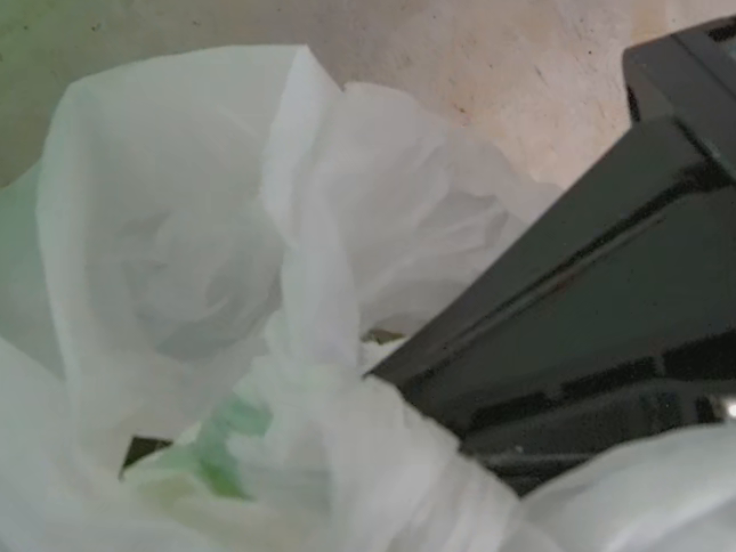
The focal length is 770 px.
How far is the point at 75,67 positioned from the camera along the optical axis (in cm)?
30.0

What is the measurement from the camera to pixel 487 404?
111 mm

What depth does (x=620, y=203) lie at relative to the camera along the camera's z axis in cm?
11.1

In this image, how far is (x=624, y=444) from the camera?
10.5cm

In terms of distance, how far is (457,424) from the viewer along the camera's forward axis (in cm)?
11.4

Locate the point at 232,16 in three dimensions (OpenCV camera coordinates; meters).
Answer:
(-0.058, -0.106, 0.326)

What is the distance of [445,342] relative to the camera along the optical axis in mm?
117

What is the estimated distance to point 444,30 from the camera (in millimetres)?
364

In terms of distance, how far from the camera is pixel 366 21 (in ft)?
1.146

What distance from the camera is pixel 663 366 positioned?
0.320 feet
